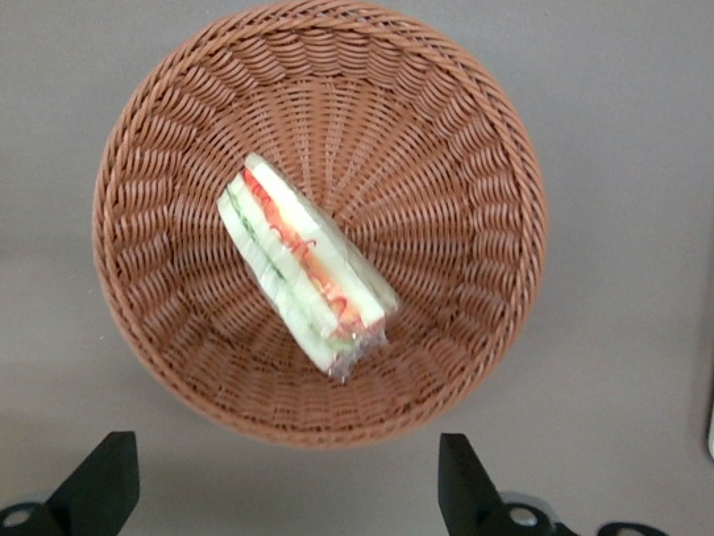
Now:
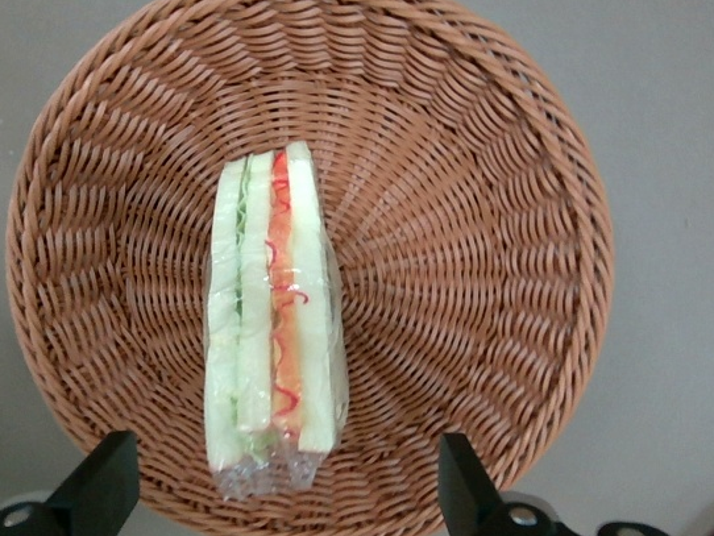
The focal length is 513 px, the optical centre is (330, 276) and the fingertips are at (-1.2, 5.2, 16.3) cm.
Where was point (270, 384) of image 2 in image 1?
[325, 302]
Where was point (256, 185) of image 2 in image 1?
[242, 199]
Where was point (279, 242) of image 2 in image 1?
[277, 221]
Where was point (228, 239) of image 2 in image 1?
[247, 242]
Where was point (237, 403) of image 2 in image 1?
[313, 325]
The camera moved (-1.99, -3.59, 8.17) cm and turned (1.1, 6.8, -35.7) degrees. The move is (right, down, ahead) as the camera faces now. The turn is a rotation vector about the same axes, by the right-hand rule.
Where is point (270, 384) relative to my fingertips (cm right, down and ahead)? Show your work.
Same point in image 1: (325, 302)
Lens distortion: small
Corrected for the turn = (325, 302) rotated by (-1.1, -6.8, 35.7) degrees = (250, 285)
Shift in y = 285 − 384 = -99 px
Pixels from centre = 285 − 276 = 9 px
Depth = (focal length × move down − pixels from centre × move ahead) ÷ shift = (513 × (-3.59) − 9 × 8.17) ÷ (-99) = (-1841.67 − 73.53) ÷ (-99) = -1915.2 ÷ (-99) = 19.3 cm
Right of the camera = (x − centre x) × depth ÷ focal length = (270 − 330) × 19.3 ÷ 513 = -2.3 cm
Down from the camera = (y − centre y) × depth ÷ focal length = (384 − 276) × 19.3 ÷ 513 = 4.1 cm
From the fingertips = (right, down, depth) − fingertips = (-2.3, 4.1, 19.3) − (-1.2, 5.2, 16.3) = (-1.1, -1.1, 3.0) cm
Between the fingers? no
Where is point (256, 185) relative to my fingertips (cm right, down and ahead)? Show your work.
Same point in image 1: (242, 199)
Lens distortion: small
Corrected for the turn = (242, 199) rotated by (-1.1, -6.8, 35.7) degrees = (243, 151)
Shift in y = 151 − 185 = -34 px
Pixels from centre = 151 − 276 = -125 px
Depth = (focal length × move down − pixels from centre × move ahead) ÷ shift = (513 × (-3.59) − (-125) × 8.17) ÷ (-34) = (-1841.67 − (-1021.25)) ÷ (-34) = -820.42 ÷ (-34) = 24.1 cm
Right of the camera = (x − centre x) × depth ÷ focal length = (256 − 330) × 24.1 ÷ 513 = -3.5 cm
Down from the camera = (y − centre y) × depth ÷ focal length = (185 − 276) × 24.1 ÷ 513 = -4.3 cm
From the fingertips = (right, down, depth) − fingertips = (-3.5, -4.3, 24.1) − (-1.2, 5.2, 16.3) = (-2.3, -9.5, 7.8) cm
Between the fingers? no
